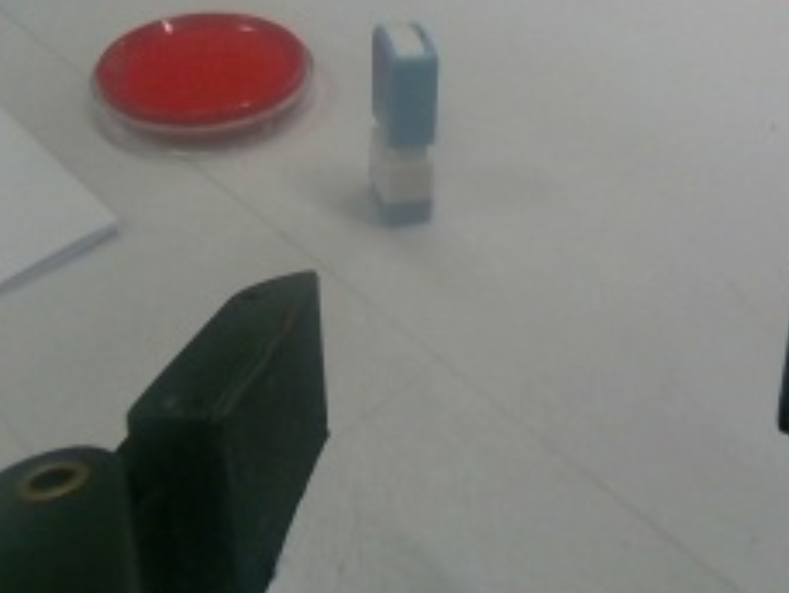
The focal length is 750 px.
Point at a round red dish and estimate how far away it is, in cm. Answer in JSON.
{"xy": [201, 74], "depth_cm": 27.9}
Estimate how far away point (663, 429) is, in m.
0.199
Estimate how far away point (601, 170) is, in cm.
27.4
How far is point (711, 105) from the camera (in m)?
0.310
